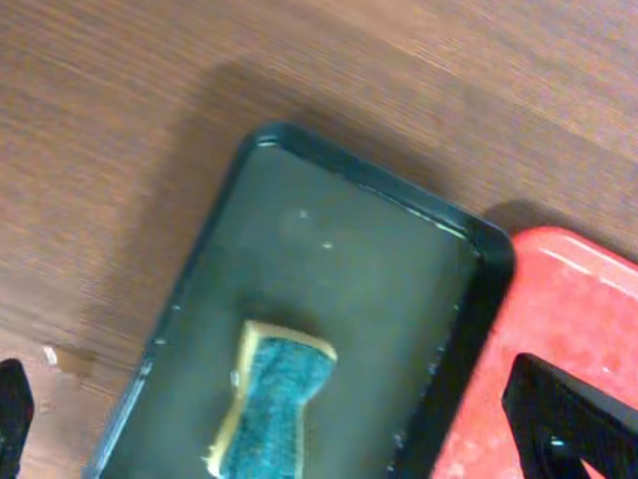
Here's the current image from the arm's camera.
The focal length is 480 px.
Which way to the red tray @ column 592, row 314 from the tool tip, left or right?
Answer:
Pretty sure it's right.
Looking at this photo, what's the depth of the red tray @ column 592, row 314, in meters?
Answer:
I'd say 0.345 metres.
